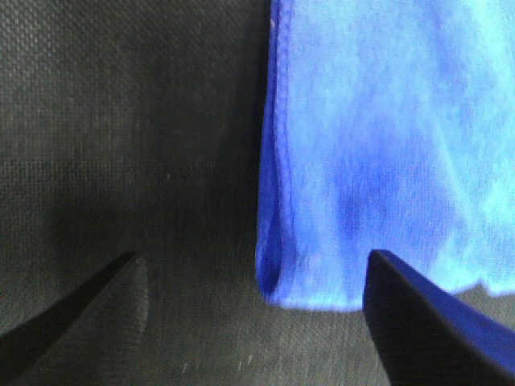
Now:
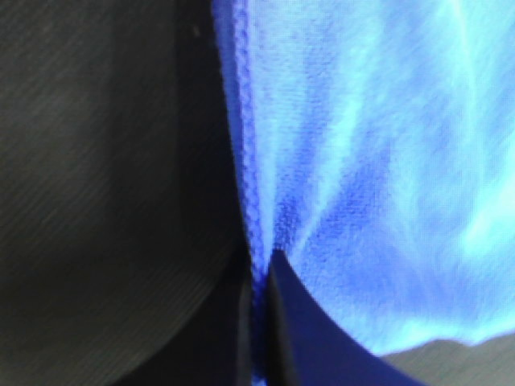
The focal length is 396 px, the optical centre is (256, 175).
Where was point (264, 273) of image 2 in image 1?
on the gripper
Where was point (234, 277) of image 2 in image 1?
on the gripper
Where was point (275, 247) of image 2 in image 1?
moved
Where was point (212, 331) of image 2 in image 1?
on the gripper
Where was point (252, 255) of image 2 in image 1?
on the gripper
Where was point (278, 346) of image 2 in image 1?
on the gripper
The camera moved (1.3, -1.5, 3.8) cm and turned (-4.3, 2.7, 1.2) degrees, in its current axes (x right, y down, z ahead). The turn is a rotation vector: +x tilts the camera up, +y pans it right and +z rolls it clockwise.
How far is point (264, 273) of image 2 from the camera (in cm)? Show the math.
Same point in image 1: it moves with the camera, so can't triangulate
Depth by eye ≈ 10.2 cm
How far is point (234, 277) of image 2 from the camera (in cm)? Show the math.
Same point in image 1: it moves with the camera, so can't triangulate
Depth by eye ≈ 9.8 cm
